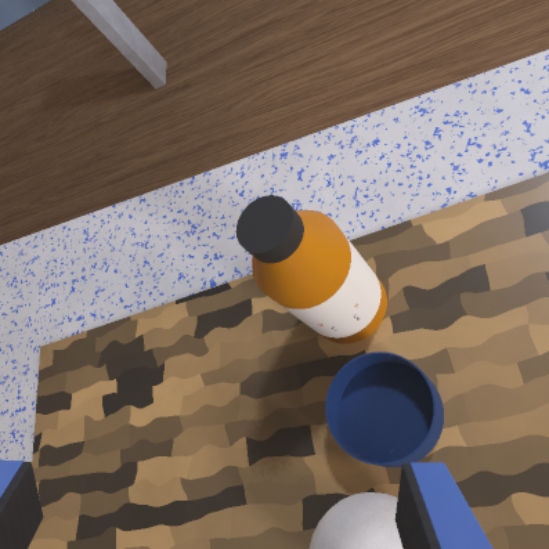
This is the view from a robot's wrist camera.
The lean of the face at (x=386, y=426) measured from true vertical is 90°.
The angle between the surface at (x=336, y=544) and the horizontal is 26°.
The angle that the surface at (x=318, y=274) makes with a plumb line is 29°.
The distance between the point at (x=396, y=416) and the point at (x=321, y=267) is 4.2 inches.
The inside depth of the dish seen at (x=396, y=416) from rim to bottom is 0.8 inches.
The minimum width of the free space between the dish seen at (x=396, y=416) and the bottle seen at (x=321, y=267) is 0.7 inches.
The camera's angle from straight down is 35°.
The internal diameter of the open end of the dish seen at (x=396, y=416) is 2.3 inches.
